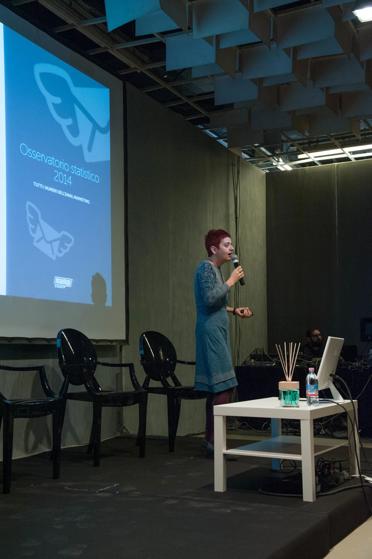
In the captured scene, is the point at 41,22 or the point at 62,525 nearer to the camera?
the point at 62,525

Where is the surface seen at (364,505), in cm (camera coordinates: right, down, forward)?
(85, 107, 262)

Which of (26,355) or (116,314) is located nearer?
(26,355)

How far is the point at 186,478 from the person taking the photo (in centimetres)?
297

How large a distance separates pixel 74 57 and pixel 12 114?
3.24ft

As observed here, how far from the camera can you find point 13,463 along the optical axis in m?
3.52

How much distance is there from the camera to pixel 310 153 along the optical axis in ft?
25.2

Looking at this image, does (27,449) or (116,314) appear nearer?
(27,449)

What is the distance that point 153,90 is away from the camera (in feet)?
19.2

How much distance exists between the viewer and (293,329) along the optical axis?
307 inches

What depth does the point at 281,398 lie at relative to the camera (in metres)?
2.64

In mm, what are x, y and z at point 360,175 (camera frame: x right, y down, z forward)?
(2419, -1444, 7621)

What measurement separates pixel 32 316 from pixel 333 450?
2.34 m

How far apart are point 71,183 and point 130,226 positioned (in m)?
0.95

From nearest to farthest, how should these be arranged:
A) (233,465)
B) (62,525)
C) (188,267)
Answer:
(62,525) → (233,465) → (188,267)

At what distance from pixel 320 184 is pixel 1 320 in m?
5.57

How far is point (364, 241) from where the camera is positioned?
7.53 metres

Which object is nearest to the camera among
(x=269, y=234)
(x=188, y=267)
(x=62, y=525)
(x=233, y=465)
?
(x=62, y=525)

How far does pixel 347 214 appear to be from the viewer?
7.67 metres

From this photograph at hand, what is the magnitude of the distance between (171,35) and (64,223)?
181 centimetres

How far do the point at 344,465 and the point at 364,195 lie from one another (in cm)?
507

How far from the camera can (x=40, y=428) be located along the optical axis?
398 centimetres

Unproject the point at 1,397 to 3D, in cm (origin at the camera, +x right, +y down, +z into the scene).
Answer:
(-95, 61, 283)
